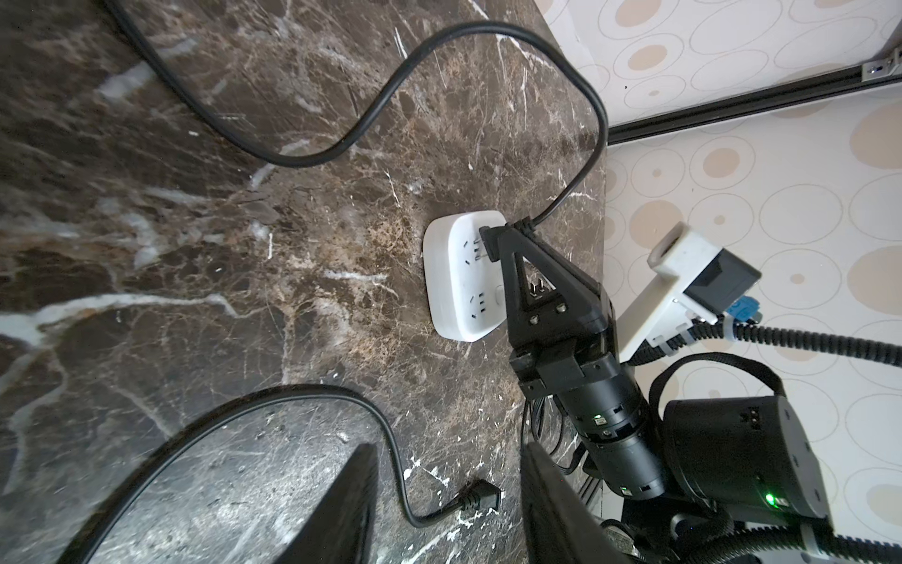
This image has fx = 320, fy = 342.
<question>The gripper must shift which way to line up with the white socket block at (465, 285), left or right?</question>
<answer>right</answer>
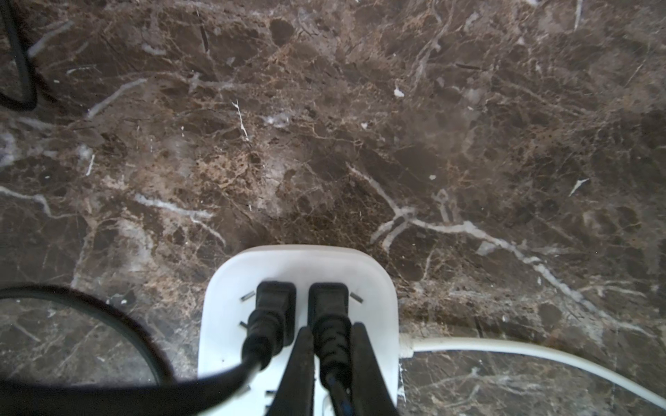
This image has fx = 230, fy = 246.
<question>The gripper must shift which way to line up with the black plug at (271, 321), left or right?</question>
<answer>left</answer>
